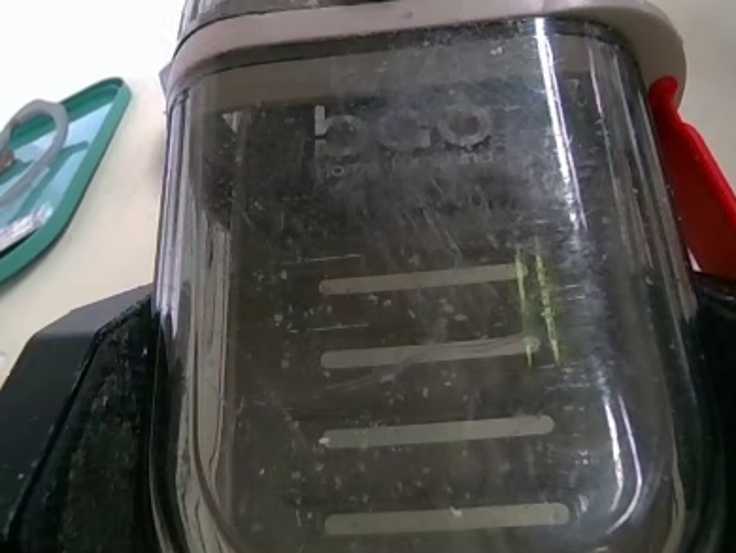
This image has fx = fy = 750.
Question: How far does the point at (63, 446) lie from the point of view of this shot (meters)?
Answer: 0.064 m.

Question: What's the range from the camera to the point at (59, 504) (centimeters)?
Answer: 6.3 cm.

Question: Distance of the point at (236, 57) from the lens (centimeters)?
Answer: 8.8 cm.

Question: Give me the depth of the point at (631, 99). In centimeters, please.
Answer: 8.9 cm.

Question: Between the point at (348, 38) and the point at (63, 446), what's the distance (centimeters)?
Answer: 5.4 cm.

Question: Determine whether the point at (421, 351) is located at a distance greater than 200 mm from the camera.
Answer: Nope.

